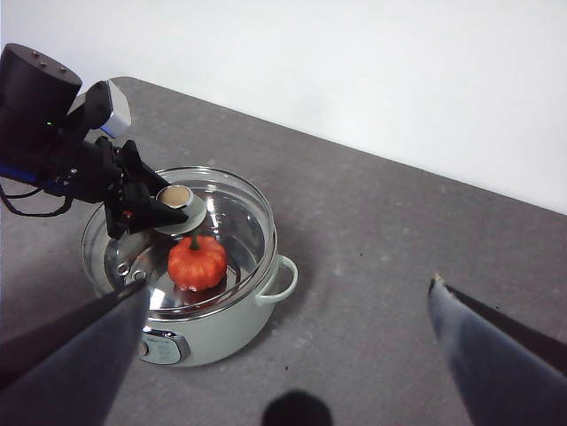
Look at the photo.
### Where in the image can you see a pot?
[221, 333]

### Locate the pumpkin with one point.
[197, 262]

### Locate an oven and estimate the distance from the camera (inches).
I don't see the oven anywhere in the frame.

